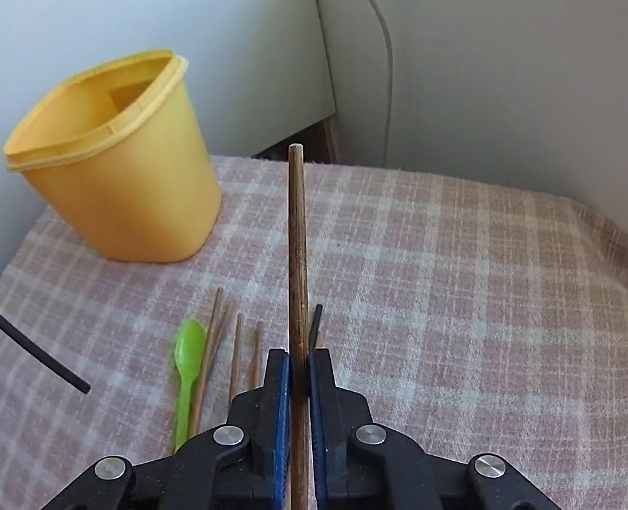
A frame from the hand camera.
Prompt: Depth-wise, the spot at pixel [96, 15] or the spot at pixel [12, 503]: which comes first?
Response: the spot at pixel [12, 503]

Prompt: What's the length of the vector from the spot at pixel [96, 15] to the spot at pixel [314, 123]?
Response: 15.5 inches

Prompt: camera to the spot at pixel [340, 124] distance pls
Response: 24.1 inches

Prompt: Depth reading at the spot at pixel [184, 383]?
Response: 8.8 inches

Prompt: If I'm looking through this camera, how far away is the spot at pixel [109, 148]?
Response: 7.3 inches

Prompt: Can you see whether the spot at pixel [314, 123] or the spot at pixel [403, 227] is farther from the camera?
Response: the spot at pixel [314, 123]

